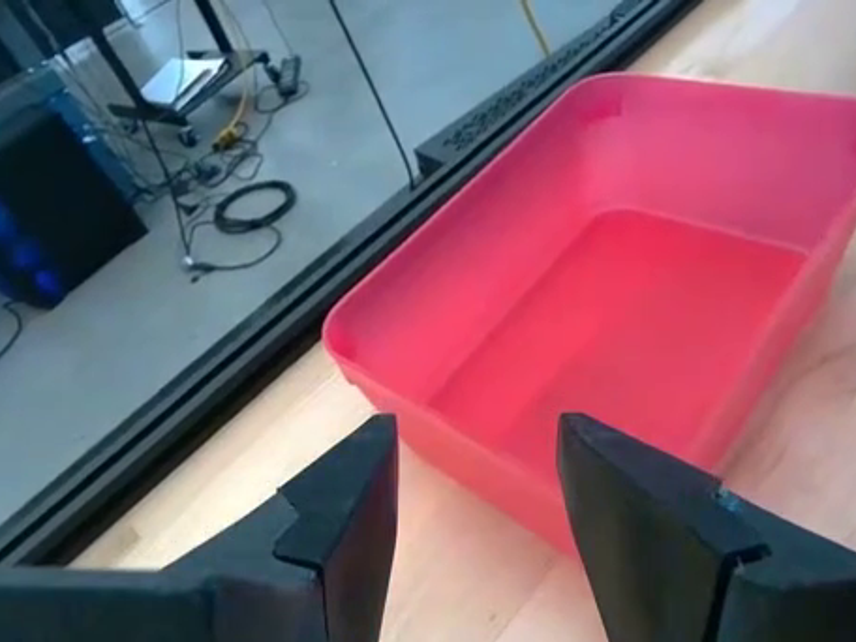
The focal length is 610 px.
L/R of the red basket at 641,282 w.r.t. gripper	right
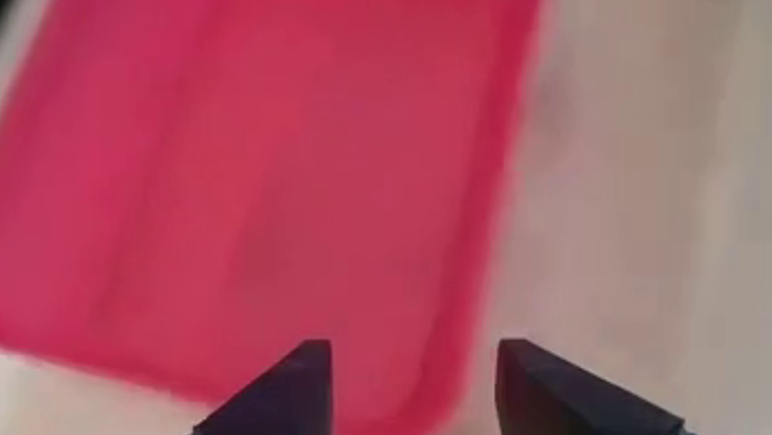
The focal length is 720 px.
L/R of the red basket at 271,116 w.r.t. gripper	left
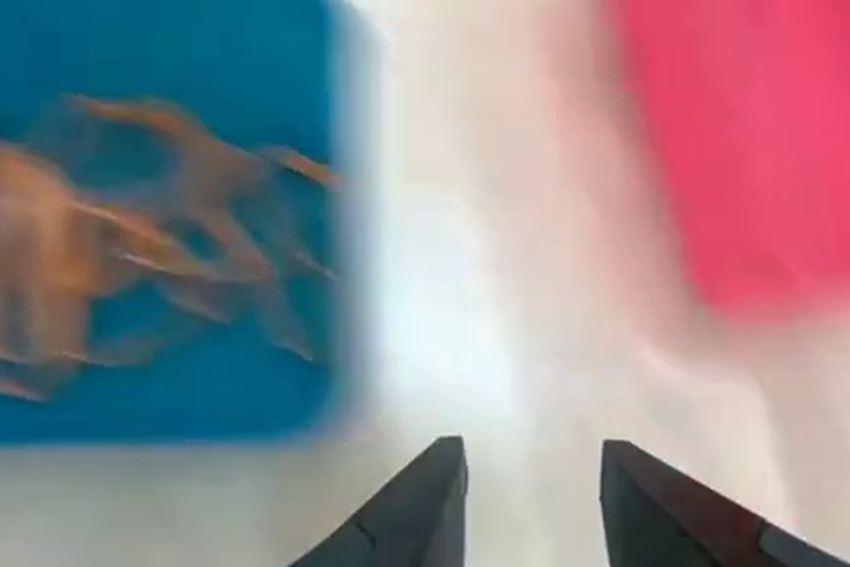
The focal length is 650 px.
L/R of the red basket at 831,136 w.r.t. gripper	right
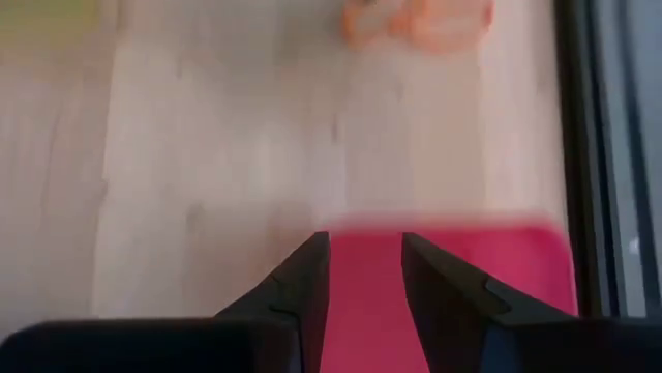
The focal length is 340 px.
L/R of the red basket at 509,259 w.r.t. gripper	right
